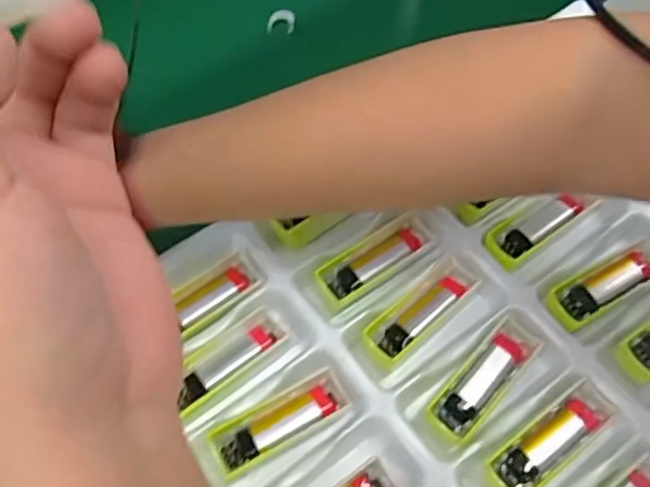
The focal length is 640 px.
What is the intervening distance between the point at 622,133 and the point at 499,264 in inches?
5.60

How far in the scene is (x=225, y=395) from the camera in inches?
14.44

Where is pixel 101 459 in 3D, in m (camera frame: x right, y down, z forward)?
(-0.054, 0.052, 0.154)

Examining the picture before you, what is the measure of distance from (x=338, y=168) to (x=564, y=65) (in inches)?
4.49

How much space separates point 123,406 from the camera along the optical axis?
0.163 m

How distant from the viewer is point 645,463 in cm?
35.2

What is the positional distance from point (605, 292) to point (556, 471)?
120 mm

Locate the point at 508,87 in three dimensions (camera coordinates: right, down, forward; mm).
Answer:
(84, -71, 293)

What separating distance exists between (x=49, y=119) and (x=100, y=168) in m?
0.022

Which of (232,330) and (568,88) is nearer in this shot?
(568,88)

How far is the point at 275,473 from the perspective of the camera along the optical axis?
1.189 feet

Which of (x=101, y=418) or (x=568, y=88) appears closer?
(x=101, y=418)

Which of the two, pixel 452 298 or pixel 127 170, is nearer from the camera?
pixel 127 170

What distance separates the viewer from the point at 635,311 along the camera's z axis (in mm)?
396

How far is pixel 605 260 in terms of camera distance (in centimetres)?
41.1

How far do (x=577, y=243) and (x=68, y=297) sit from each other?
353 millimetres

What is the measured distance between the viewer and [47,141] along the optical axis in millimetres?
198

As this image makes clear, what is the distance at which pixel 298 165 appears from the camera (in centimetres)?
32.0

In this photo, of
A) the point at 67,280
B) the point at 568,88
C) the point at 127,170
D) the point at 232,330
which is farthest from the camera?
the point at 232,330

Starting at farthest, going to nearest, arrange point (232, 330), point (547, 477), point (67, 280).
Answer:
point (232, 330), point (547, 477), point (67, 280)

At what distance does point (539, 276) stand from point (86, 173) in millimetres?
303

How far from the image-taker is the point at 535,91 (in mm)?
290

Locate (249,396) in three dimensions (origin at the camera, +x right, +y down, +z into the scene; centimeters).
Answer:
(-4.3, 8.8, 36.9)
